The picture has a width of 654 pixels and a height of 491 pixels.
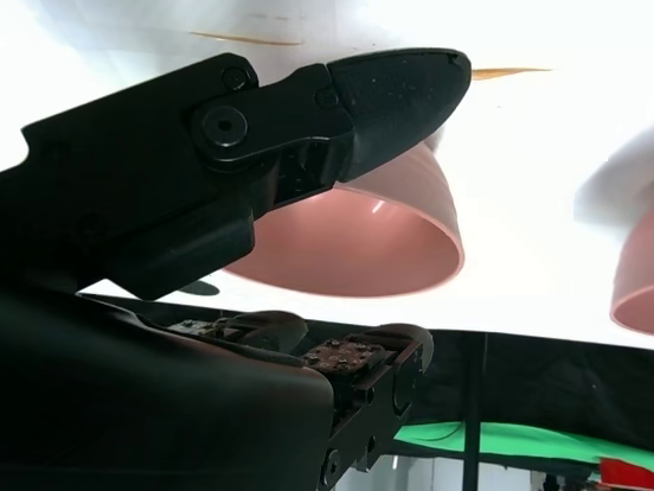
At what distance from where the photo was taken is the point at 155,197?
2.83 inches

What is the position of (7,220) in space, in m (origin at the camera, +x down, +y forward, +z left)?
(-0.004, 0.066, 0.044)

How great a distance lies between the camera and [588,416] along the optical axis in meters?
0.733

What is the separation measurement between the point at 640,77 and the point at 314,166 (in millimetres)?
150

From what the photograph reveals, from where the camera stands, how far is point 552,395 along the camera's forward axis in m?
0.751

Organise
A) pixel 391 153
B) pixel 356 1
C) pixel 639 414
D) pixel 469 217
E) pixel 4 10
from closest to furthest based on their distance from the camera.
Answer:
pixel 391 153
pixel 356 1
pixel 4 10
pixel 469 217
pixel 639 414

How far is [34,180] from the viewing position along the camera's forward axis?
0.068 meters

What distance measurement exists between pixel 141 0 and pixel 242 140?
12.0cm

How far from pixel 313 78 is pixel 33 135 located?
0.045m

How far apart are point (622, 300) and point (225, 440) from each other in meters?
0.202

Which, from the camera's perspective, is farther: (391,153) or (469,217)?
(469,217)

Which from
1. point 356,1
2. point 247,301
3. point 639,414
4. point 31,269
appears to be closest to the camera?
point 31,269

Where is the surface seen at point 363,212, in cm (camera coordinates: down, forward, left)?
(-1.6, 23.4, -1.8)

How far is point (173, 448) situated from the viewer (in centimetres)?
6.1

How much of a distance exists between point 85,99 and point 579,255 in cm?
31.0

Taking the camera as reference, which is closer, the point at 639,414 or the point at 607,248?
the point at 607,248

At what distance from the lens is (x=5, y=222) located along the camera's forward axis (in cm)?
6.6

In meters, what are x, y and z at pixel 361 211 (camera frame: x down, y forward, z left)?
(-0.017, 0.234, -0.018)

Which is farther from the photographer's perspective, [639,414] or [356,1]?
[639,414]

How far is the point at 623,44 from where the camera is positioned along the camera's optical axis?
15.5 centimetres

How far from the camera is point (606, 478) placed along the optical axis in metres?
0.767

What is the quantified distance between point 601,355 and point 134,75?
817 mm

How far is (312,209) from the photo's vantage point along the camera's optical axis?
0.233 metres
